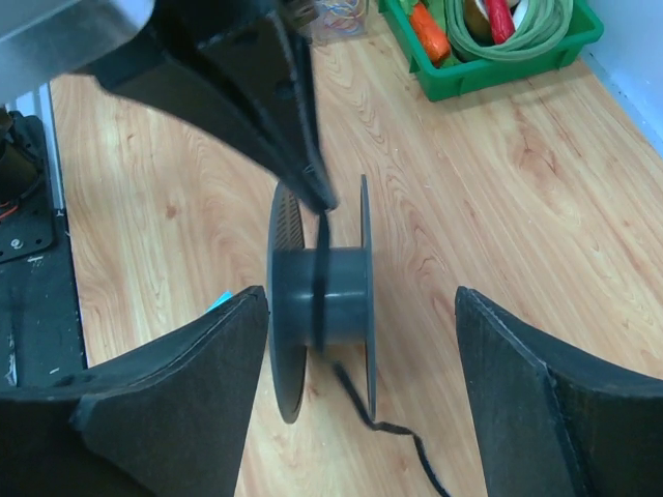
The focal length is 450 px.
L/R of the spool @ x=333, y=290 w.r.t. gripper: Left.
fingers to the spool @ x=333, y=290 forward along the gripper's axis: 10.5cm.
